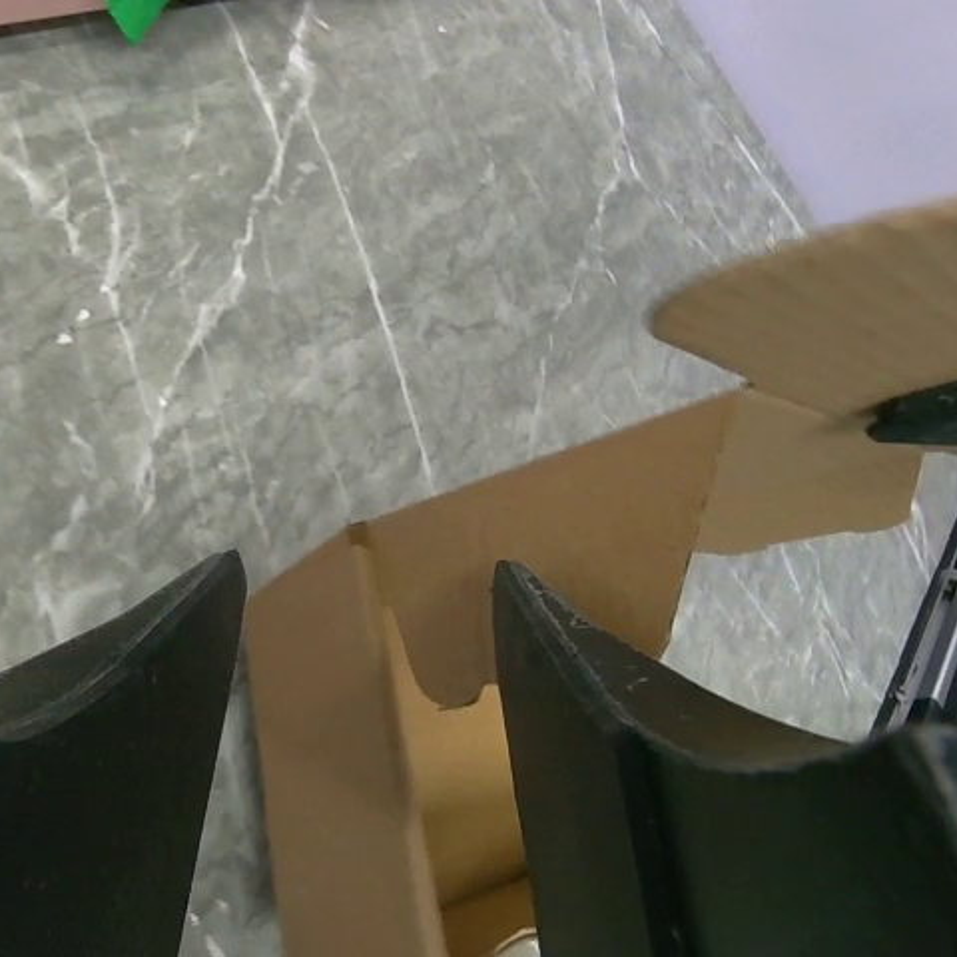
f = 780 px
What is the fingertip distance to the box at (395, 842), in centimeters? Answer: About 7 cm.
